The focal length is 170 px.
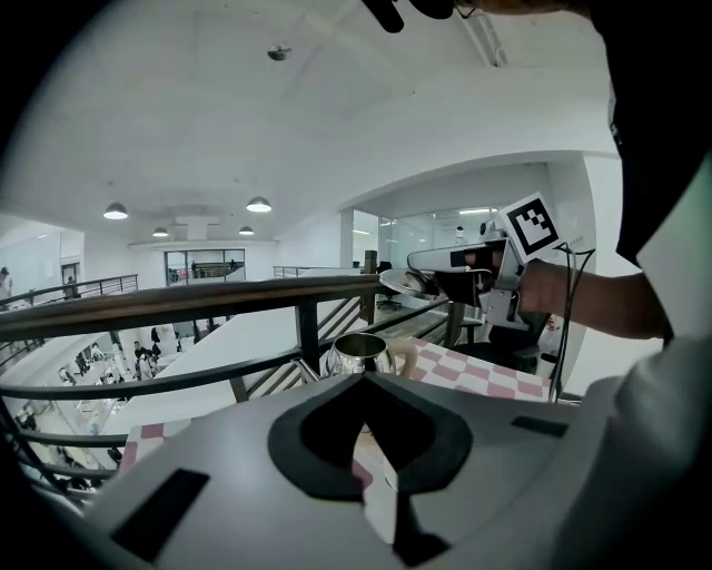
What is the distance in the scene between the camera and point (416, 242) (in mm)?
3990

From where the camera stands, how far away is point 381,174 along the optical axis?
213.9 centimetres

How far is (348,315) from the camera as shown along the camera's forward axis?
8.269ft

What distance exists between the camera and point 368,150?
220.8 centimetres

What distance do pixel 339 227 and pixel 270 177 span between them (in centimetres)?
227.8

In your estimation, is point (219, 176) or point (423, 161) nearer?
point (423, 161)

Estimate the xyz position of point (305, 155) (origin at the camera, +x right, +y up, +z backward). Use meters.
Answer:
(-1.108, 2.764, -2.887)

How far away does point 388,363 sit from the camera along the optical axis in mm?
284

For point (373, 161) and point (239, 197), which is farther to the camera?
point (239, 197)

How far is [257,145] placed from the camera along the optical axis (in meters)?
2.355

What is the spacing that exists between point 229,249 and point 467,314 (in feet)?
25.040

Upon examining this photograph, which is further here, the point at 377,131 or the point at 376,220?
the point at 376,220

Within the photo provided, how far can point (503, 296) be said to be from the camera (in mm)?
171

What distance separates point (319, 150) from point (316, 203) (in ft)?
3.702

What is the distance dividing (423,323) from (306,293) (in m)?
3.314

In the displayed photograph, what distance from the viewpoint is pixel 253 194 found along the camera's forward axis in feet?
12.894

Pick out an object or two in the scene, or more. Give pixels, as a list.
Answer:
- dark railing (188, 301)

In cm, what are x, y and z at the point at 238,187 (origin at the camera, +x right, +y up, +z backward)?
(-316.2, 264.3, -349.1)
